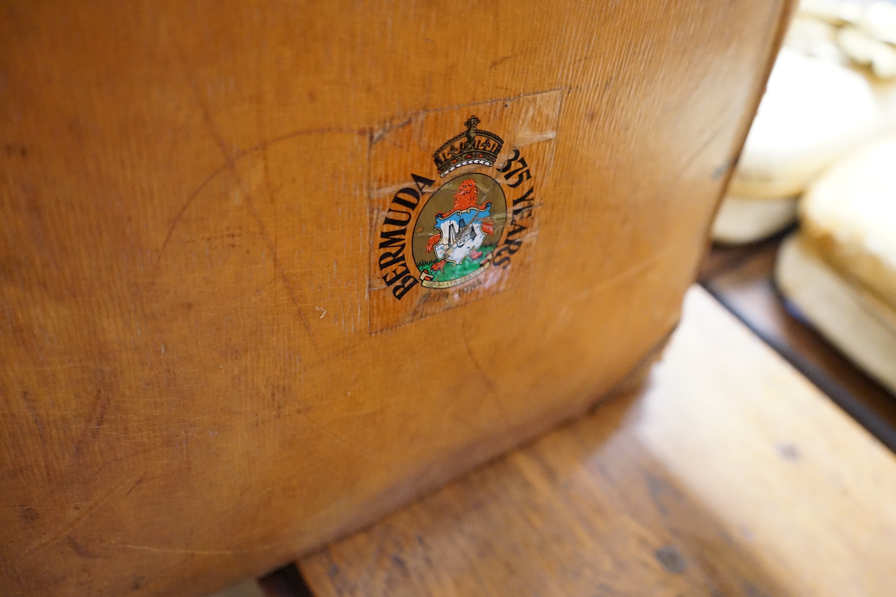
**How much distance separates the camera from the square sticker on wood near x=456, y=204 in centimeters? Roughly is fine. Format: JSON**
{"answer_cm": 30}

